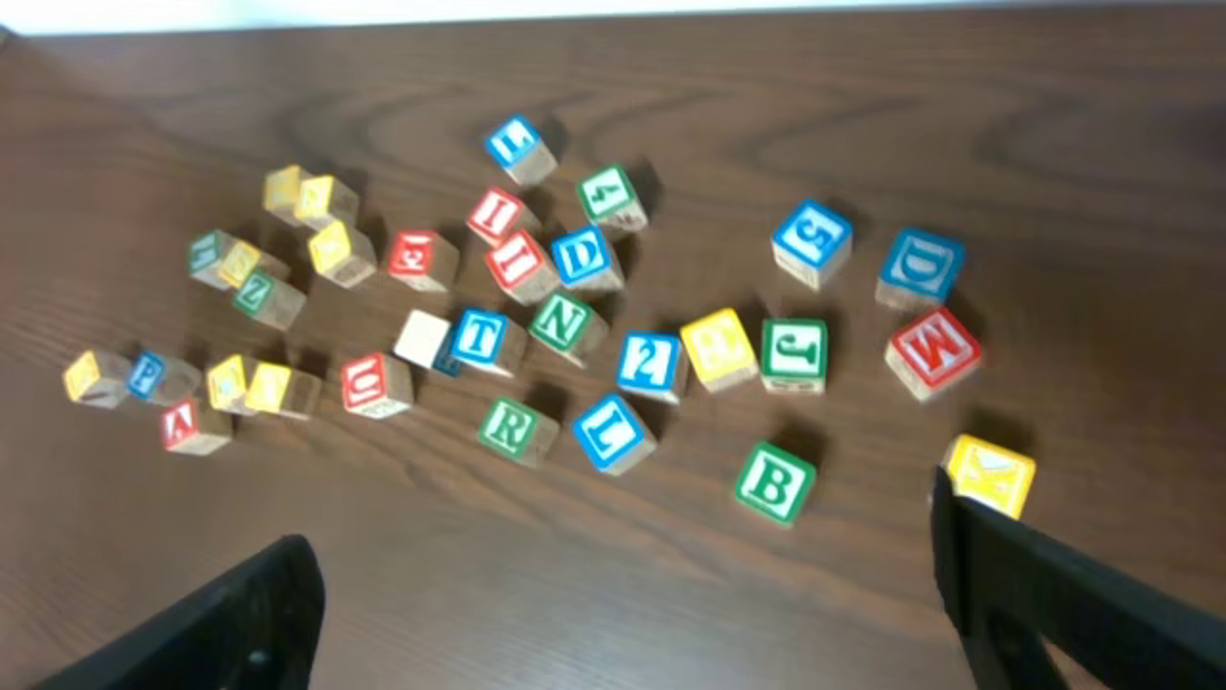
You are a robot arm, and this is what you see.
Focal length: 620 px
Q1. To slide the yellow block at (x=989, y=470) horizontally in the image until it touches the cube at (x=518, y=432), which way does the yellow block at (x=989, y=470) move, right or left?
A1. left

Q2. Sweeping the cube at (x=518, y=432) away from the yellow block at (x=989, y=470) means moving it which way in the image, left or right?
A2. left

